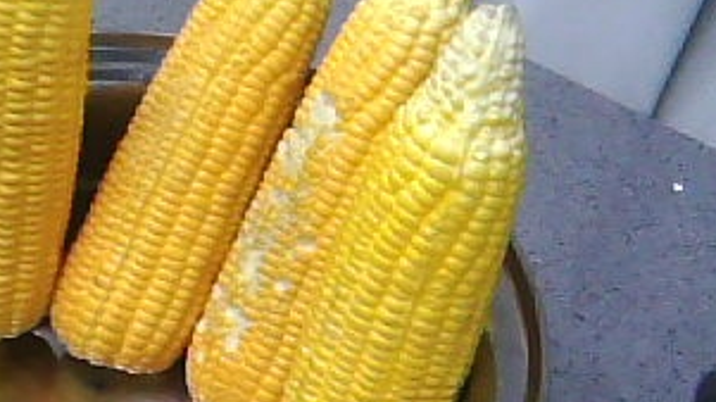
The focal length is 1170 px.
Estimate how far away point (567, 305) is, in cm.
55.8
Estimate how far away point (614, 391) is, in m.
0.521
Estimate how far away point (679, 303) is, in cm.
57.2
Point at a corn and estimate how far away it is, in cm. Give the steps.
Location: (181, 136)
Edges: (148, 88), (274, 145)
Apparent size = √((274 - 148)² + (145 - 88)²) = 138 px
True size ≈ 4.6 cm
Distance from the camera = focal length · true size / apparent size = 1170 · 4.6 / 138 = 39.0 cm
